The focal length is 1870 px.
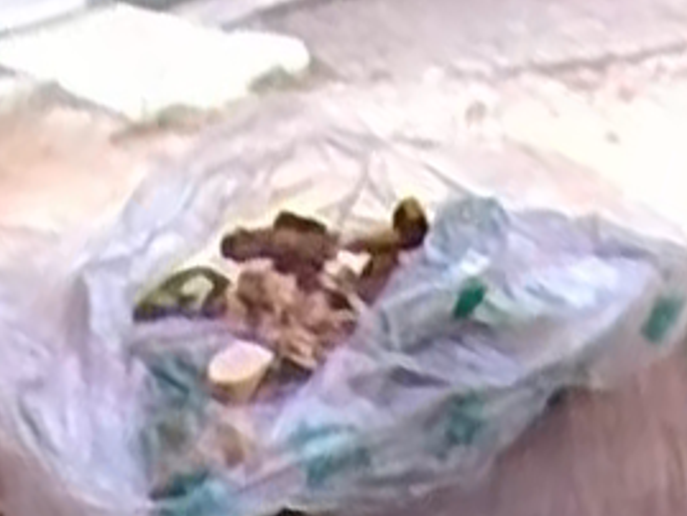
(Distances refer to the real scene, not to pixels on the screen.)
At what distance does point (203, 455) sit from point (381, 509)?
6.4 cm

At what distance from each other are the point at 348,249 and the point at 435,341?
0.368 feet

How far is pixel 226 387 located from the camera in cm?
69.2

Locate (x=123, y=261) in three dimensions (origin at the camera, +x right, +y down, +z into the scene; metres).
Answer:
(-0.081, 0.001, 0.705)

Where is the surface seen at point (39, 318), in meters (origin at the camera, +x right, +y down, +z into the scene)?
(-0.111, 0.022, 0.698)

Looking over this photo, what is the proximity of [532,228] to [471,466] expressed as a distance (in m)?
0.123

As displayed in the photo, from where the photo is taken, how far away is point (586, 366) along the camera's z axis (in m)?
0.729

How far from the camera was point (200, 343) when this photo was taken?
70.9cm

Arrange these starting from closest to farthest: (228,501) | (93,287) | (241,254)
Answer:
(228,501)
(93,287)
(241,254)

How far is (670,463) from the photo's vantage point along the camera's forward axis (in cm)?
67.3

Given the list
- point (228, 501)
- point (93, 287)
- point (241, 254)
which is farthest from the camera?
point (241, 254)

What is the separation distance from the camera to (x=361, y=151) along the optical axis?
822mm

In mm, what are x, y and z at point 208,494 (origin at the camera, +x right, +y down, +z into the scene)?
(-45, 78, 628)

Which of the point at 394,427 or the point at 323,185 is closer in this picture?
the point at 394,427

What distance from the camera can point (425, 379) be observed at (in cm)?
68.6

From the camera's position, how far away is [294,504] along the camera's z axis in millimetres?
636

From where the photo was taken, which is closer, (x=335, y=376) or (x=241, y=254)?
(x=335, y=376)

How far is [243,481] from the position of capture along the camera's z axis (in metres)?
0.635

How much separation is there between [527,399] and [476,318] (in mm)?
38

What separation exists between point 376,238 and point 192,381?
14.1 centimetres

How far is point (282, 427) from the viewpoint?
2.164 ft

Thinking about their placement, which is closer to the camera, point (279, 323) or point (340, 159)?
point (279, 323)

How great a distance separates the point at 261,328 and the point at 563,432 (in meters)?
0.123
